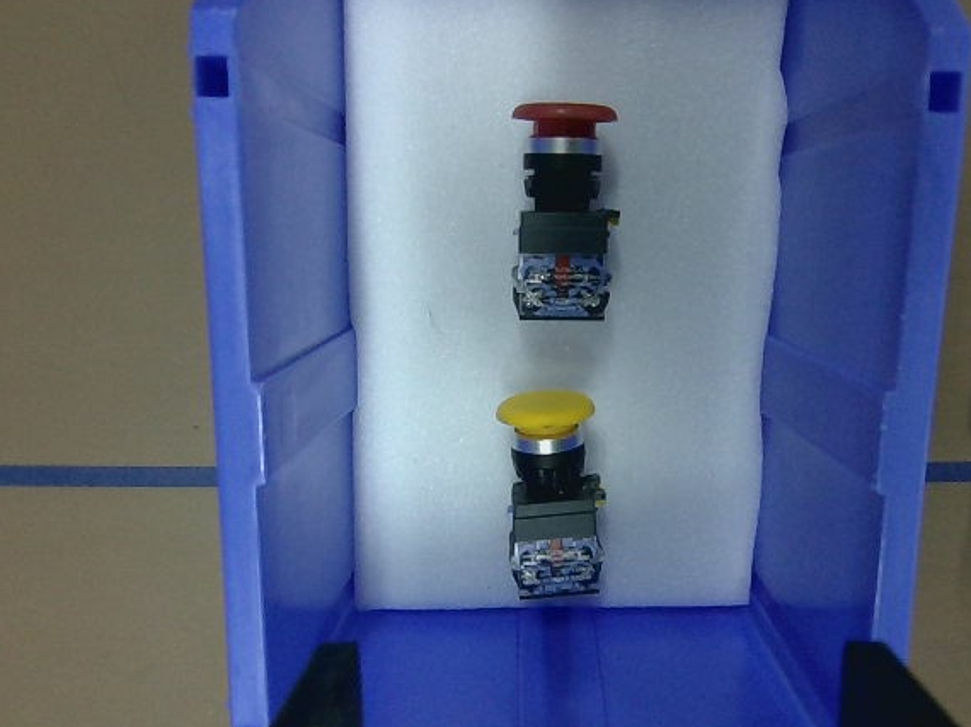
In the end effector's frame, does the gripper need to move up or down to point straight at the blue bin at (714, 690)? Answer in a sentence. In the gripper's frame, the vertical direction toward the blue bin at (714, 690) is down.
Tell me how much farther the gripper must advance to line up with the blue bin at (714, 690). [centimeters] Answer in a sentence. The gripper's remaining advance to be level with the blue bin at (714, 690) is 12.9 centimeters.
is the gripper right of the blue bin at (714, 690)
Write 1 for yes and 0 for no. 0
